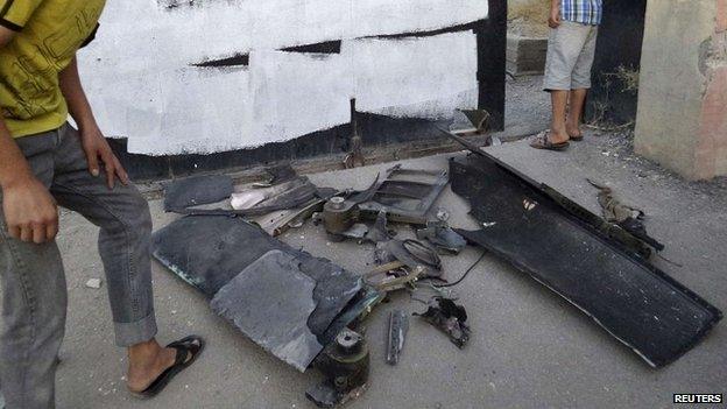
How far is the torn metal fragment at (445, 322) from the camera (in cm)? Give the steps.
Opposite edges: (414, 312), (463, 347)
Physical size ~ 29.2 cm
Size in the image = sqrt((463 - 414)**2 + (347 - 312)**2) = 60 px
Focal length ~ 540 px
Distance = focal length * physical size / size in the image = 540 * 29.2 / 60 = 262.8 cm
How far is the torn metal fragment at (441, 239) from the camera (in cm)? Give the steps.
Opposite edges: (423, 226), (462, 250)
Physical size ~ 28.3 cm
Size in the image = sqrt((462 - 423)**2 + (250 - 226)**2) = 46 px
Distance = focal length * physical size / size in the image = 540 * 28.3 / 46 = 332.2 cm
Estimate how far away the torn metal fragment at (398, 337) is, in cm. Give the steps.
Opposite edges: (399, 309), (393, 365)
Physical size ~ 26.4 cm
Size in the image = sqrt((399 - 393)**2 + (365 - 309)**2) = 56 px
Distance = focal length * physical size / size in the image = 540 * 26.4 / 56 = 254.6 cm
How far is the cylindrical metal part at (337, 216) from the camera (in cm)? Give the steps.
Opposite edges: (338, 196), (338, 235)
Physical size ~ 24.8 cm
Size in the image = 235 - 196 = 39 px
Distance = focal length * physical size / size in the image = 540 * 24.8 / 39 = 343.4 cm
